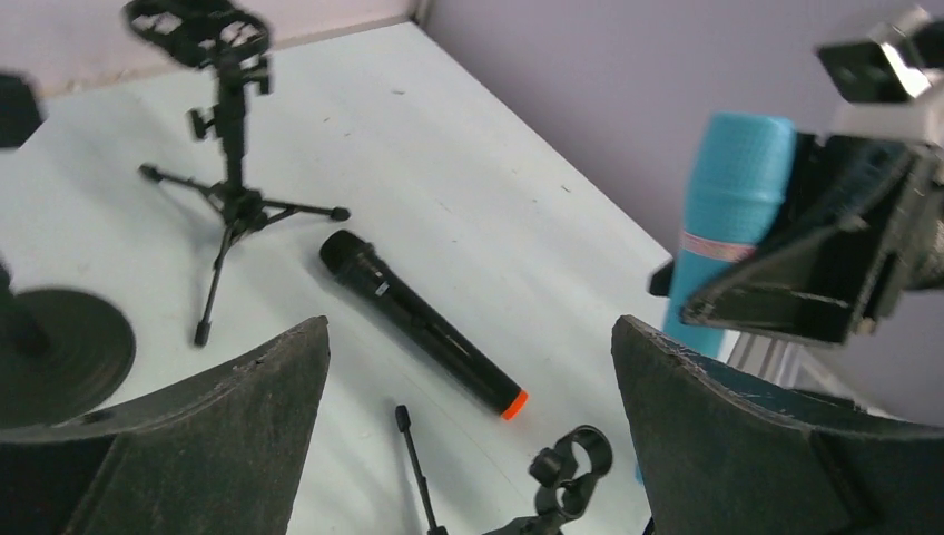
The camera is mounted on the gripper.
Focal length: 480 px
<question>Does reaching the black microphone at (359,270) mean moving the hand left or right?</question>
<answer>Left.</answer>
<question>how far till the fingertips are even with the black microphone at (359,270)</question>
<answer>Around 20.6 cm.</answer>
